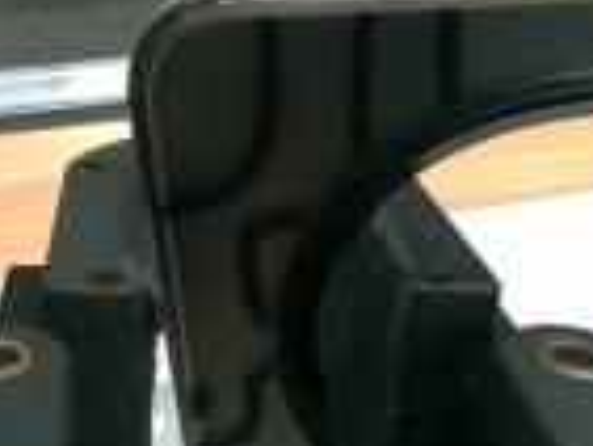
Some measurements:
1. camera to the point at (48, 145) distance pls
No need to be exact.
roughly 47 centimeters
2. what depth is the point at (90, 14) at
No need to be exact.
roughly 150 centimeters
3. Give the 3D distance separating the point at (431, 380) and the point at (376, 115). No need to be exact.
roughly 2 centimeters
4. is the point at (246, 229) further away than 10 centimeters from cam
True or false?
false
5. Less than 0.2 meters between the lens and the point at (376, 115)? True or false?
true
